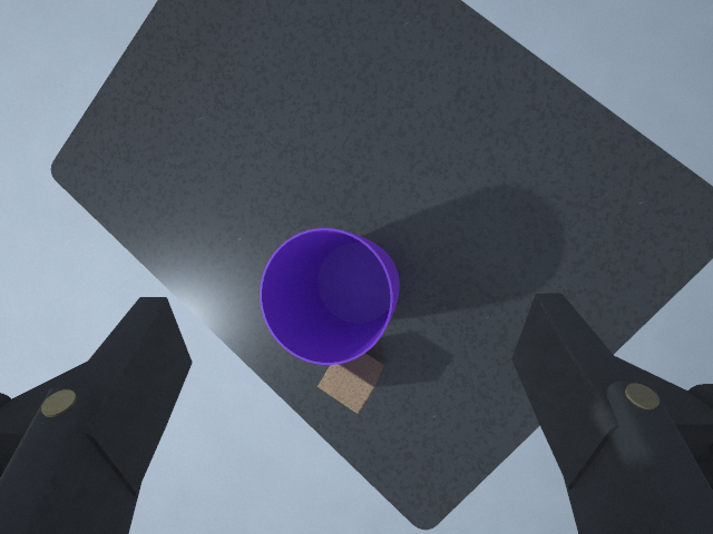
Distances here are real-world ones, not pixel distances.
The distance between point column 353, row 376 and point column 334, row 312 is 7.6 centimetres.
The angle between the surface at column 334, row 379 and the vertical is 90 deg.
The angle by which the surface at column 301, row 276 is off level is 87 deg.
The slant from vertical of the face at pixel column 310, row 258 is 4 deg.
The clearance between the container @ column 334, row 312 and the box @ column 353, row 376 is 1.4 centimetres.
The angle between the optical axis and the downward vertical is 11 deg.
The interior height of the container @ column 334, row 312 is 11.2 centimetres.
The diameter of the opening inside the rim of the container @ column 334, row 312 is 8.6 centimetres.
